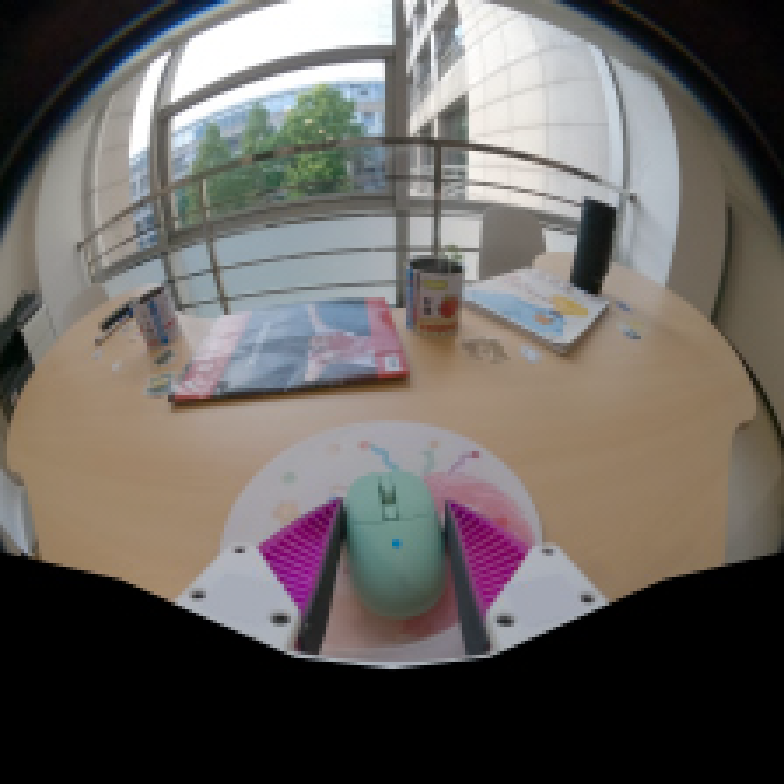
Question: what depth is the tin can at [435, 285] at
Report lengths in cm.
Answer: ~33.3 centimeters

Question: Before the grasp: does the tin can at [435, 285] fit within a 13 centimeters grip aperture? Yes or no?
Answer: yes

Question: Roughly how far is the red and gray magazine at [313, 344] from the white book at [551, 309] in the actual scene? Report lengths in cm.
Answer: ~35.8 centimeters

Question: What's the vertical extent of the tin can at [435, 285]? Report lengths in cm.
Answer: ~8.4 centimeters

